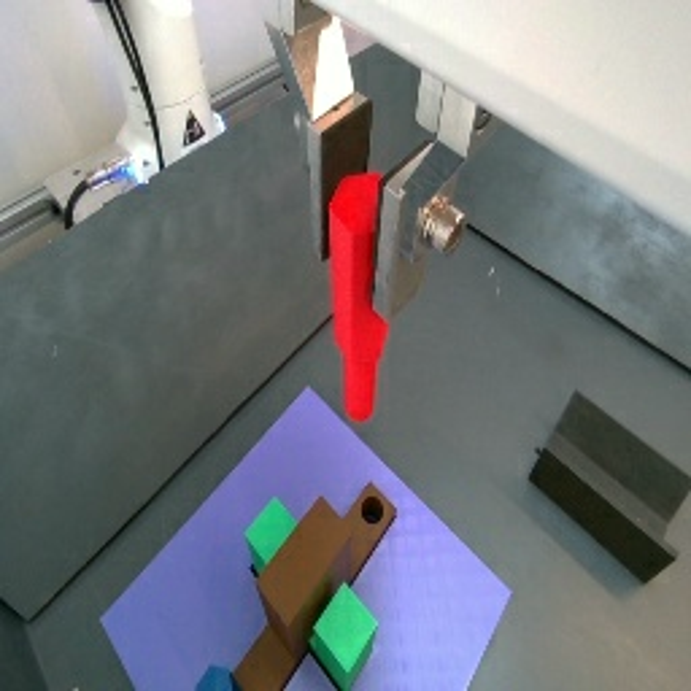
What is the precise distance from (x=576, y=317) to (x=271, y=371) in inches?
15.90

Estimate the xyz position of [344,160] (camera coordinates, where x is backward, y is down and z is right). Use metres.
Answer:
(-0.141, -0.047, 0.002)

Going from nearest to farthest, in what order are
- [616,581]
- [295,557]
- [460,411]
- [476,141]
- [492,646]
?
[476,141], [295,557], [492,646], [616,581], [460,411]

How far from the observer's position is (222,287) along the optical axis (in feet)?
1.554

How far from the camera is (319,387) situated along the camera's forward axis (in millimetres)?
505

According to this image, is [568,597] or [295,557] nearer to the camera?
[295,557]

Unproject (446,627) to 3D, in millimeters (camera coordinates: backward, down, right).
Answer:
(-323, 161, 84)

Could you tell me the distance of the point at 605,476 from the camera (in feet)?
1.430

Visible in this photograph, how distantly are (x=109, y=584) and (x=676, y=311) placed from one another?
2.205 feet

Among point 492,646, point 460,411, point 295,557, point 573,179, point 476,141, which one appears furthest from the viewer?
point 573,179

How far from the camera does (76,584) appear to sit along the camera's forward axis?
391 millimetres

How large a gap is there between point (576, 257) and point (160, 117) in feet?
1.870

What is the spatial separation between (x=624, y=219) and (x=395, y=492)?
0.426 m

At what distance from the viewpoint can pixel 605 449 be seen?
0.438 metres

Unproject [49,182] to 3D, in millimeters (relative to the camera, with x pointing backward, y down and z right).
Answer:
(-711, -212, -489)

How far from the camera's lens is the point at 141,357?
0.427 meters

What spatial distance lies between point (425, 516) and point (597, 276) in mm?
379

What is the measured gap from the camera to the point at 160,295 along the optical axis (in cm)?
43.8

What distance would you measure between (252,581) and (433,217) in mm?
298

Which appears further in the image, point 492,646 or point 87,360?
point 87,360

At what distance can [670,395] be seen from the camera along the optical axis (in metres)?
0.496

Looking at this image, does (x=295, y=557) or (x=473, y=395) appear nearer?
(x=295, y=557)

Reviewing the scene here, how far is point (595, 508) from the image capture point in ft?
1.291
